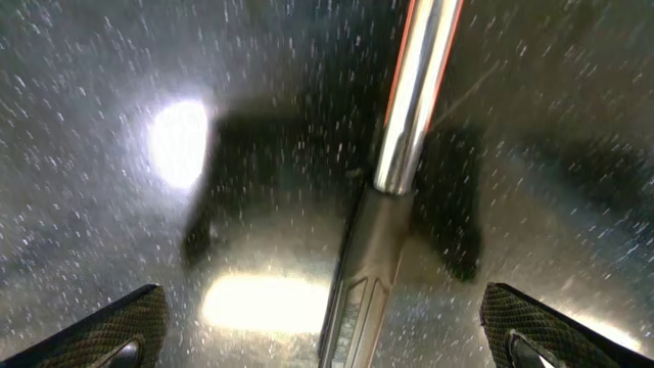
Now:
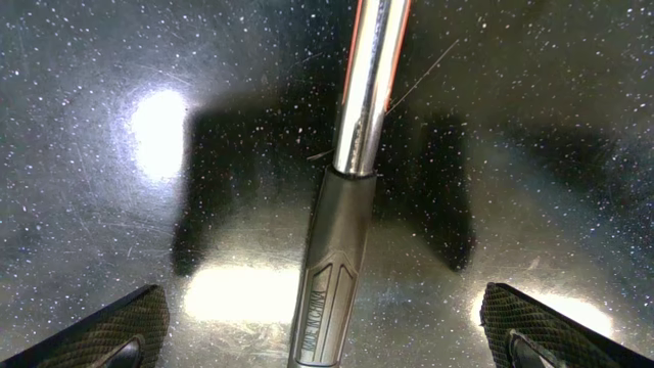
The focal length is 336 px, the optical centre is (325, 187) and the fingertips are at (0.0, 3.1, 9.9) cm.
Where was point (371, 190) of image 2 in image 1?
[408, 208]
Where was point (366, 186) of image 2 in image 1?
[404, 204]
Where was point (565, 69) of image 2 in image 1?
[605, 91]
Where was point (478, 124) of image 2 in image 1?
[515, 143]
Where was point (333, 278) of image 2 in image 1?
[368, 291]
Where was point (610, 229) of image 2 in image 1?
[650, 251]
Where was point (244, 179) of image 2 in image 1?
[280, 190]
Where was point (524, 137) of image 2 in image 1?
[561, 157]
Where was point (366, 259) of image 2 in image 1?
[399, 273]
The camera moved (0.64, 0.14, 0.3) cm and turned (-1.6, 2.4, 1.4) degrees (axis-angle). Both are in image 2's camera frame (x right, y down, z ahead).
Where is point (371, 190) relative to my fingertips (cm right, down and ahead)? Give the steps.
Same point in image 1: (408, 208)
Lens distortion: small
Without the rotation = (408, 208) rotated by (1.6, -2.4, -1.4) degrees = (393, 197)
Parallax in x = 393 - 371 = 22 px
Pixels from centre = 393 - 325 = 68 px
Depth = (focal length * move right - pixels from centre * move ahead) / parallax = (336 * 0.64 - 68 * 0.3) / 22 = (215.04 - 20.4) / 22 = 194.64 / 22 = 8.8 cm
Right of the camera = (x - centre x) * depth / focal length = (371 - 325) * 8.8 / 336 = 1.2 cm
Down from the camera = (y - centre y) * depth / focal length = (190 - 187) * 8.8 / 336 = 0.1 cm
Offset = (right, down, depth) - fingertips = (1.2, 0.1, 8.8) - (0.0, 3.1, 9.9) = (1.2, -3.0, -1.1) cm
If I closed now, would that point be between the fingertips? no
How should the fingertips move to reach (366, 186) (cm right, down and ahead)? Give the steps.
Same point in image 1: (404, 204)
Lens distortion: small
Without the rotation = (404, 204) rotated by (1.6, -2.4, -1.4) degrees = (389, 193)
Parallax in x = 389 - 366 = 23 px
Pixels from centre = 389 - 325 = 64 px
Depth = (focal length * move right - pixels from centre * move ahead) / parallax = (336 * 0.64 - 64 * 0.3) / 23 = (215.04 - 19.2) / 23 = 195.84 / 23 = 8.5 cm
Right of the camera = (x - centre x) * depth / focal length = (366 - 325) * 8.5 / 336 = 1.0 cm
Down from the camera = (y - centre y) * depth / focal length = (186 - 187) * 8.5 / 336 = 0.0 cm
Offset = (right, down, depth) - fingertips = (1.0, 0.0, 8.5) - (0.0, 3.1, 9.9) = (1.0, -3.1, -1.4) cm
If I closed now, would that point be between the fingertips? no
